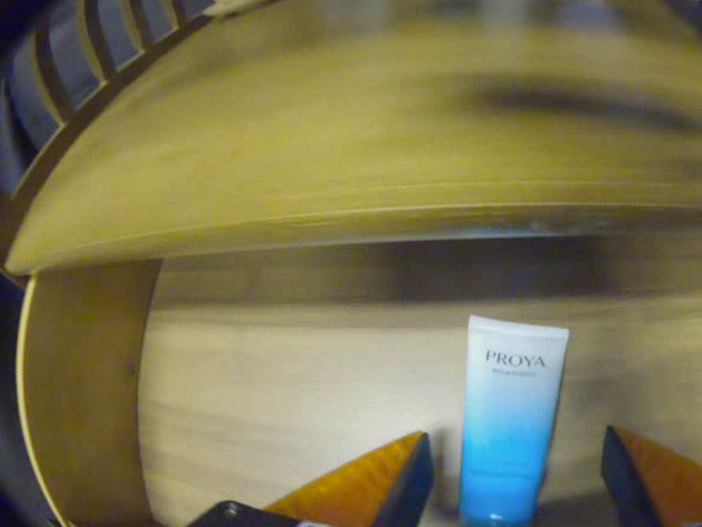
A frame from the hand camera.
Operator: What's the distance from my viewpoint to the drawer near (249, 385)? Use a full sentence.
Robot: The distance between the lens and the drawer near (249, 385) is 214 mm.
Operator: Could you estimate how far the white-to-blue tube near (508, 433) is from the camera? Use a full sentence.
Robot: From the viewpoint of this photo, the white-to-blue tube near (508, 433) is 130 mm away.
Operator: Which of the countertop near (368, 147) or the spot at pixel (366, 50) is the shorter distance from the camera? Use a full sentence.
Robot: Of the countertop near (368, 147) and the spot at pixel (366, 50), nearest the camera position is the countertop near (368, 147).
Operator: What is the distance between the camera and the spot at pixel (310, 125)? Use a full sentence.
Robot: The camera is separated from the spot at pixel (310, 125) by 120 mm.
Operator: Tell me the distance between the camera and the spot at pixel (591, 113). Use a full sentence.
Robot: The camera's distance to the spot at pixel (591, 113) comes out to 91 mm.
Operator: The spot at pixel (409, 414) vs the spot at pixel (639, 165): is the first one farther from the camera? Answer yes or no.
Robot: yes
